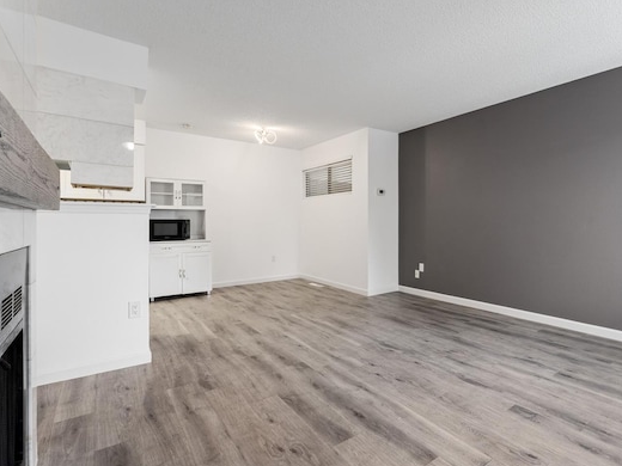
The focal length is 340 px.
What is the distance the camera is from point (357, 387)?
7.55ft

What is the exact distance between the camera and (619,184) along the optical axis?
9.81 ft

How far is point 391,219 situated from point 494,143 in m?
1.88

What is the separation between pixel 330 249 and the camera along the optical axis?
597 cm

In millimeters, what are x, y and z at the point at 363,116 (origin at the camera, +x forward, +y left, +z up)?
(4577, -721, 1582)

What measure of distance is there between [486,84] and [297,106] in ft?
7.06

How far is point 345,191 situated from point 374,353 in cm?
322

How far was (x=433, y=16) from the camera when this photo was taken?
2315 mm

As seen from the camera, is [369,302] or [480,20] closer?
[480,20]

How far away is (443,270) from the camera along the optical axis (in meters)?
4.69

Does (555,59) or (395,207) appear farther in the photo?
(395,207)

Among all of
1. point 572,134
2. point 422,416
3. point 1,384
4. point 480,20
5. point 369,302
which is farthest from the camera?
point 369,302

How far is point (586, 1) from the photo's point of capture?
6.81ft

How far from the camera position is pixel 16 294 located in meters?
1.20

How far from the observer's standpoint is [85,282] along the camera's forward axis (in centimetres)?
266

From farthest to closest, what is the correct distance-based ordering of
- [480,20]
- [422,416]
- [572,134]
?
[572,134] → [480,20] → [422,416]

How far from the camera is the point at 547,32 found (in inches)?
95.9

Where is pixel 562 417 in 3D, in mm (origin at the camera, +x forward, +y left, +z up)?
(1858, -1451, -1062)

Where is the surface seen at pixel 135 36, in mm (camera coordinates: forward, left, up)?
(2721, 1324, 1504)

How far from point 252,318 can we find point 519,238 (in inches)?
128

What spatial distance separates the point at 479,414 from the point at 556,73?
3.19 metres

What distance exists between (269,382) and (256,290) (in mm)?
3267

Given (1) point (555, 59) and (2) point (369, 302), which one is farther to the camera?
(2) point (369, 302)
